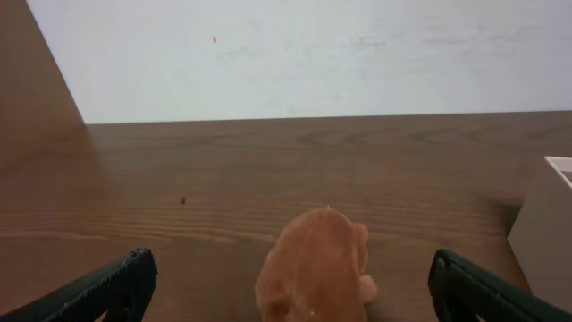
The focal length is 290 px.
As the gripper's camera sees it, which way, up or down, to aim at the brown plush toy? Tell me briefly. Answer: Down.
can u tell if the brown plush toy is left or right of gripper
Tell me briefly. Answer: Right!
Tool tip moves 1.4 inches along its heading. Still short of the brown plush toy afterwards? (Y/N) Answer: Y
